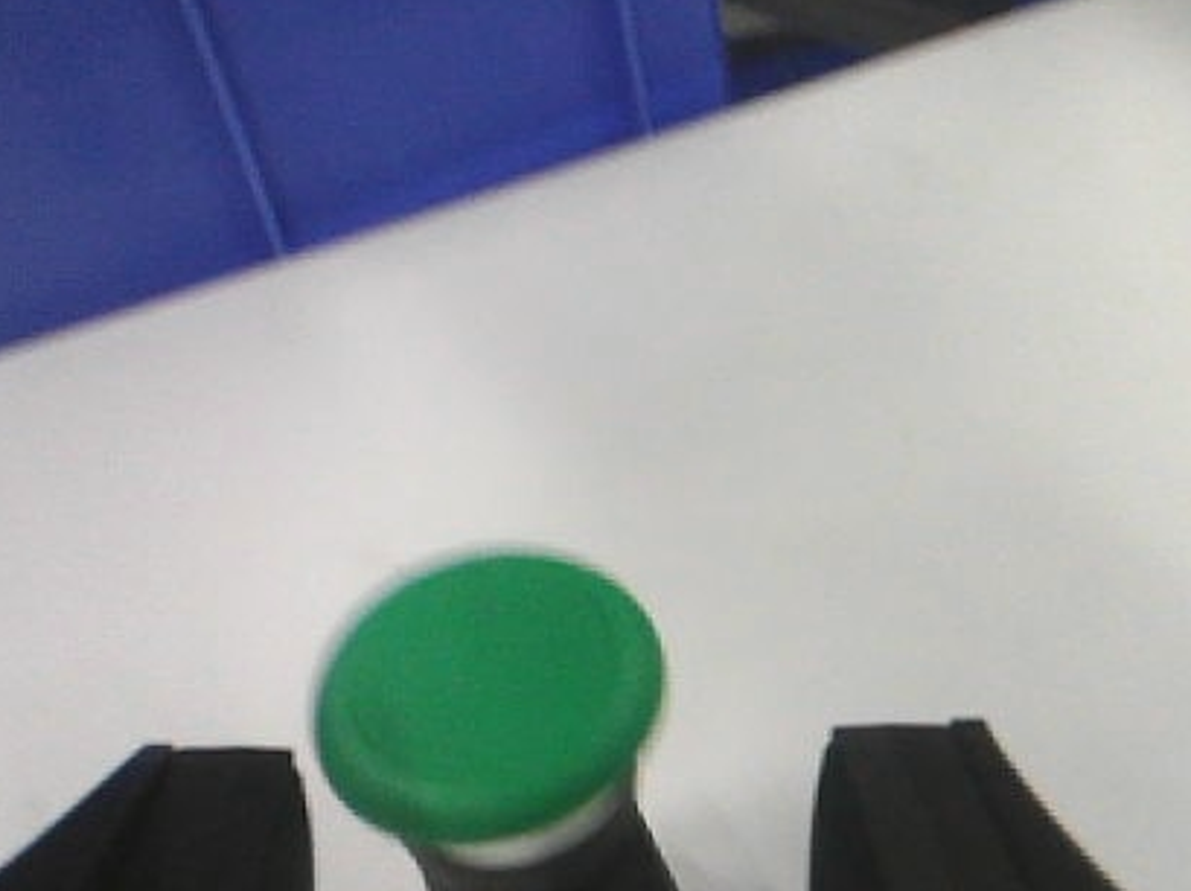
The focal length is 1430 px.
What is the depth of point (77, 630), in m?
0.264
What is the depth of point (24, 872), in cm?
9.3
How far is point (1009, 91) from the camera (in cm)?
34.7
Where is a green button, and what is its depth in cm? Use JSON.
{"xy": [490, 697], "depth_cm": 15.4}
